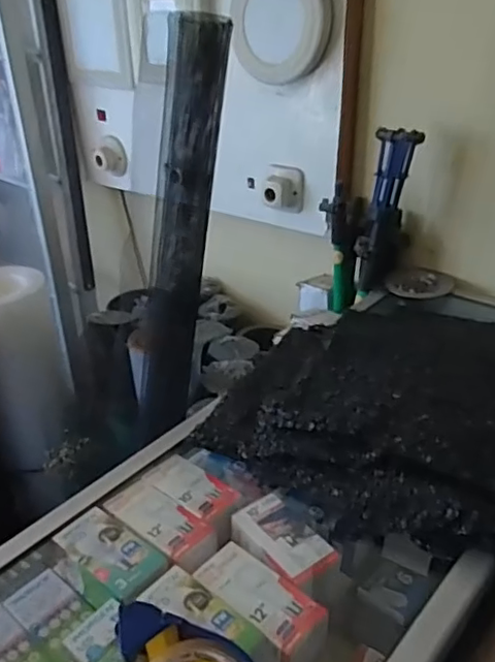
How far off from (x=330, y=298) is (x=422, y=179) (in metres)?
0.286

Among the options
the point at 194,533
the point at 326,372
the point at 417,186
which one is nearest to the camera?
the point at 194,533

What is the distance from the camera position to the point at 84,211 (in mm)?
1831

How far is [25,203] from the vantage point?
5.913ft

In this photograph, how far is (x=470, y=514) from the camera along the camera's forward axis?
59.0 cm

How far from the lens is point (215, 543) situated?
63.5 cm

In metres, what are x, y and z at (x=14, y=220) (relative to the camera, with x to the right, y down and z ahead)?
(-0.754, -0.355, 1.904)

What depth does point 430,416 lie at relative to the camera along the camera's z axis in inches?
26.60

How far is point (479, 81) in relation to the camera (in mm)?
1072

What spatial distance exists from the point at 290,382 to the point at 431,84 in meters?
0.647

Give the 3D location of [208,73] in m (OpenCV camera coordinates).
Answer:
(-0.051, -0.325, 0.781)

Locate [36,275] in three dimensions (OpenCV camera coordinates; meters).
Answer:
(-0.539, -0.141, 1.496)

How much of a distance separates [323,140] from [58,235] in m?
0.947

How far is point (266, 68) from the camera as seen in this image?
1180 millimetres

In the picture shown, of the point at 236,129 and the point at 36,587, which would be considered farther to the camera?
the point at 236,129

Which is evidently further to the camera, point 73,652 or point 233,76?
point 233,76

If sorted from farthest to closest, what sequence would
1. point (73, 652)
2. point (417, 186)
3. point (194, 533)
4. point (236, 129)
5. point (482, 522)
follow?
point (236, 129) > point (417, 186) > point (194, 533) > point (482, 522) > point (73, 652)

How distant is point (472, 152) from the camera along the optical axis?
1107 millimetres

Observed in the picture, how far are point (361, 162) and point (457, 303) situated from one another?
336mm

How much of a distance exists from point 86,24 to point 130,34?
152 mm

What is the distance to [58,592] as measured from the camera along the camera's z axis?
63.6cm

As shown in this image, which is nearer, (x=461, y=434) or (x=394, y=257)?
(x=461, y=434)

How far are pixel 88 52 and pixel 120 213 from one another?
45.4 centimetres
